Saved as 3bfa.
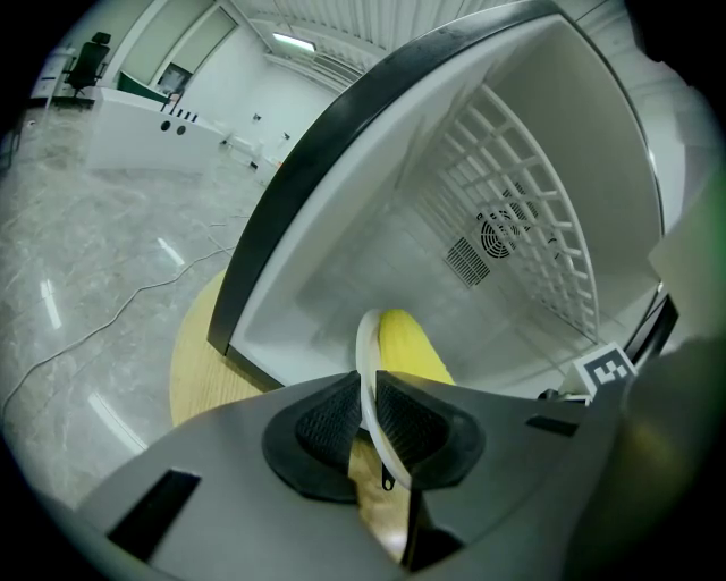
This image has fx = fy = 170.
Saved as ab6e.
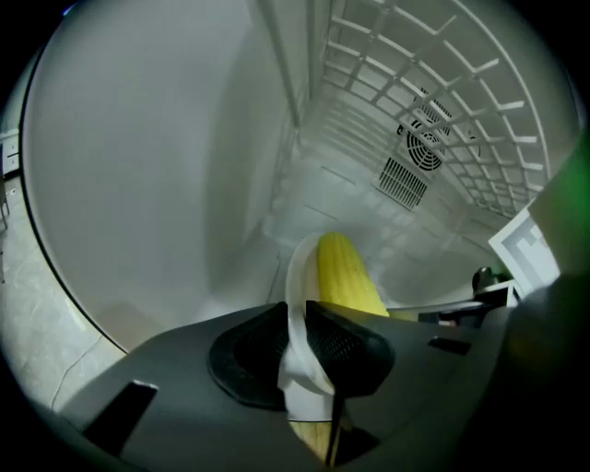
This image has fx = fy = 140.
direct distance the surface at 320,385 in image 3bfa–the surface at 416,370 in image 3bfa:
0.079 m
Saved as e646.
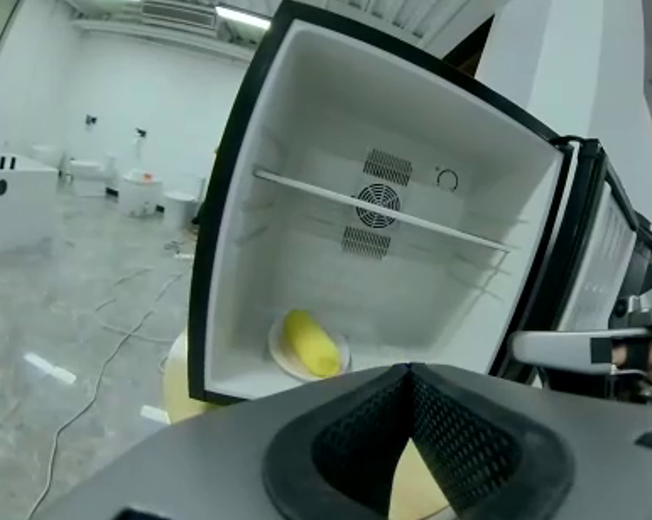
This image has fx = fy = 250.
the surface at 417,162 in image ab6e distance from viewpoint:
0.154 m
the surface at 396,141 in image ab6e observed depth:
0.151 m
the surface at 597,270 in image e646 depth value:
0.288 m
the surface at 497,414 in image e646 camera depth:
0.056 m
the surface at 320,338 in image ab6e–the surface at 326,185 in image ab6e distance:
0.180 m
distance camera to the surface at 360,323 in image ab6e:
0.061 m
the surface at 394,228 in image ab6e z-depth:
0.206 m
